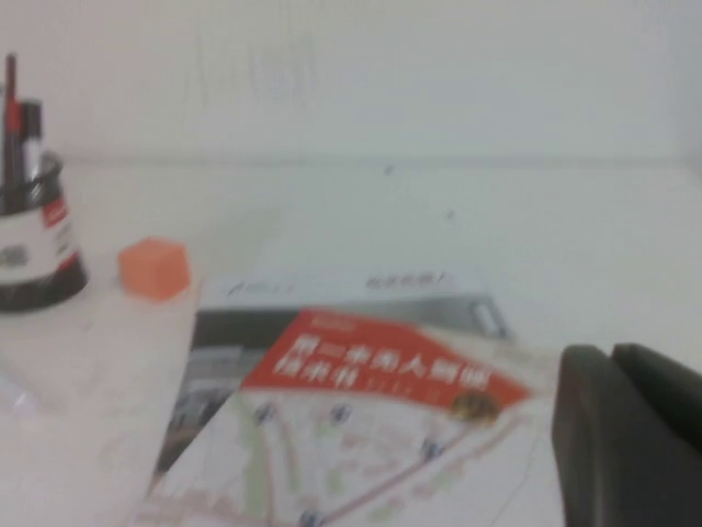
farther one between the spot at pixel (310, 202) and the spot at pixel (61, 123): the spot at pixel (61, 123)
estimated 3D distance, the spot at pixel (194, 467) to the spot at pixel (427, 458): 11.5 cm
the spot at pixel (280, 283) depth: 52.0 cm
